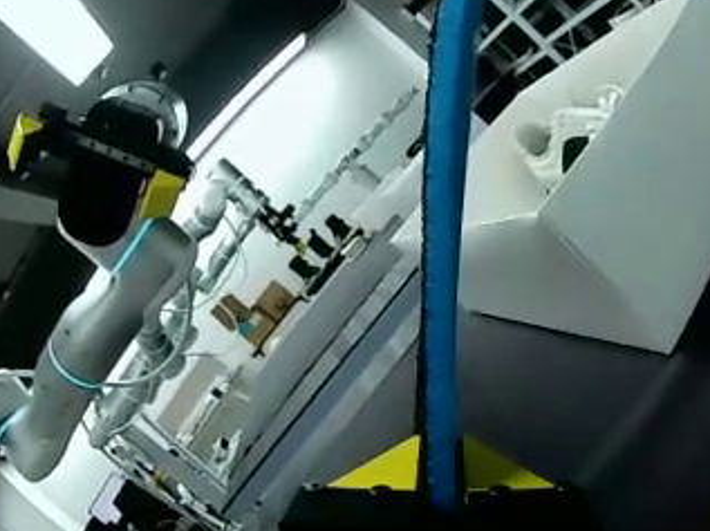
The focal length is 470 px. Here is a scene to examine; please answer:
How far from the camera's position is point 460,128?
0.08 meters

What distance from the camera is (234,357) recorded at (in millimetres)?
4310

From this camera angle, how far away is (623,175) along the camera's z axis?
0.796 feet

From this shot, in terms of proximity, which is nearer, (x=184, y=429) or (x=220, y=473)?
(x=220, y=473)

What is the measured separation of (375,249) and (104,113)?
1589mm

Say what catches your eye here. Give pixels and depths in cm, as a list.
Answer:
- insole [444, 278]: 8.5 cm

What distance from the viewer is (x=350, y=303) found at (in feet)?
4.91

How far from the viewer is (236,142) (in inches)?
175.28

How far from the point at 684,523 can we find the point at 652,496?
0.03 meters

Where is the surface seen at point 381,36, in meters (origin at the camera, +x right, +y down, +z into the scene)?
(0.204, -2.395, 4.538)

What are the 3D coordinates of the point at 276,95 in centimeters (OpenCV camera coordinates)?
(-83.4, -169.1, 448.9)

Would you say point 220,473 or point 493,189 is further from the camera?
point 220,473

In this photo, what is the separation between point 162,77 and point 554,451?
498.2cm

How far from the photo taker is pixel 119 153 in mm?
318

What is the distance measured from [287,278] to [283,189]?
0.85m

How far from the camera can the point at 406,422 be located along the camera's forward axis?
0.55 meters

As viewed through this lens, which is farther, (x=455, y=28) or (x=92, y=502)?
(x=92, y=502)

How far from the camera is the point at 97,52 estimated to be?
6.469 ft
